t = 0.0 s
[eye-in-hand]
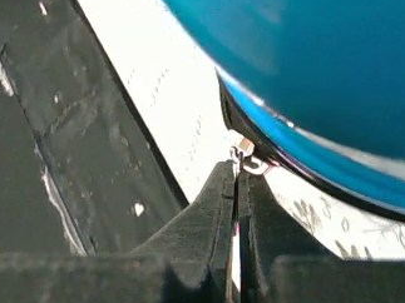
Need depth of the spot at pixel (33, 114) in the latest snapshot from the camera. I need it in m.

It's about 0.311 m away.

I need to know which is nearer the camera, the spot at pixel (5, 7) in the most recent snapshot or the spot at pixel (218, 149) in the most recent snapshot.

The spot at pixel (218, 149) in the most recent snapshot is closest.

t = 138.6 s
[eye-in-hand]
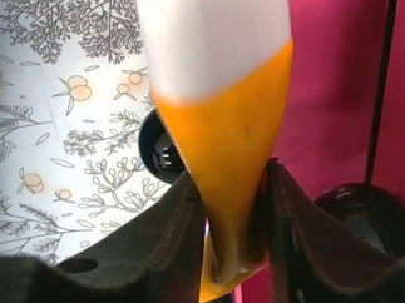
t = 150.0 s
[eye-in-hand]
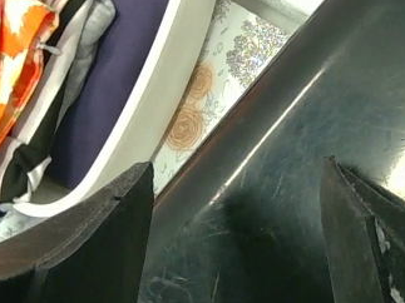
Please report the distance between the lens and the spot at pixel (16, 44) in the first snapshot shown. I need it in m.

Somewhere near 0.324 m.

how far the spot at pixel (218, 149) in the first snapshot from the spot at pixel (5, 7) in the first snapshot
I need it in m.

Approximately 0.186 m.

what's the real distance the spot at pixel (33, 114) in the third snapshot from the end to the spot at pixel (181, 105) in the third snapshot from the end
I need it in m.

It's about 0.101 m.

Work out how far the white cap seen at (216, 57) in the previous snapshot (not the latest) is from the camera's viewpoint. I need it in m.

Roughly 0.094 m.

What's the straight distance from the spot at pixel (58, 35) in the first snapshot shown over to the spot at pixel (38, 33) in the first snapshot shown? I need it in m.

Roughly 0.016 m in a straight line.

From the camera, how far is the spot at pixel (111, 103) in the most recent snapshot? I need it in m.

That's 0.396 m.

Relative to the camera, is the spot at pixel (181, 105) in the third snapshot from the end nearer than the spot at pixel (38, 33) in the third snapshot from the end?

yes

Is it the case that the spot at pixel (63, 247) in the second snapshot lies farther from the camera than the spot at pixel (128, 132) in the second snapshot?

yes

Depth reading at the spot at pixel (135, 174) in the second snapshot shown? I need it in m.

The camera is 0.299 m from the spot at pixel (135, 174) in the second snapshot shown.

